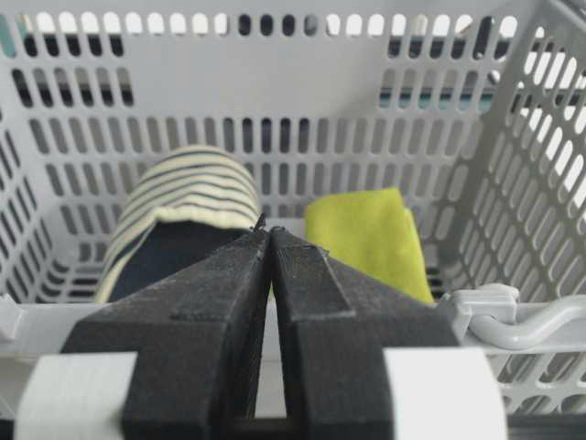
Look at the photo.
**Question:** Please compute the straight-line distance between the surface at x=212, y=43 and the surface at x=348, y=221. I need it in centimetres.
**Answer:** 17.1 centimetres

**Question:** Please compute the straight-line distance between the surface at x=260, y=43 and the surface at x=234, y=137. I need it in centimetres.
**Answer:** 8.7 centimetres

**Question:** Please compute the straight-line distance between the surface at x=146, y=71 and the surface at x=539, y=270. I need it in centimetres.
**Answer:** 32.4 centimetres

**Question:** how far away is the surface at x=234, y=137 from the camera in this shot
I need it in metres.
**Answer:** 0.496 metres

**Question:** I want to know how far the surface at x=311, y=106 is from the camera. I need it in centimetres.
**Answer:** 47.9 centimetres

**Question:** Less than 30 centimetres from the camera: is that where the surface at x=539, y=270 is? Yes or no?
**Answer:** no

